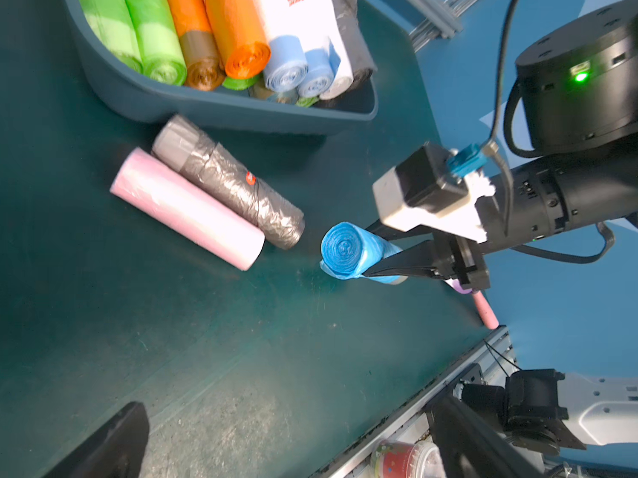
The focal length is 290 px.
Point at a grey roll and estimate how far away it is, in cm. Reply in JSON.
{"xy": [231, 183], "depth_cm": 25.5}
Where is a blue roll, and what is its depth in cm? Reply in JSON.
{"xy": [344, 249], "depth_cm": 26.3}
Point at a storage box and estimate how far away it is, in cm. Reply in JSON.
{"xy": [195, 104], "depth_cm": 23.1}
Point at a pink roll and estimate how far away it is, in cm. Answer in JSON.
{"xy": [186, 208], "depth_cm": 23.0}
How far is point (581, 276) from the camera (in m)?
0.56
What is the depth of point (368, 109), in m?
0.38
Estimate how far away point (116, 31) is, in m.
0.22
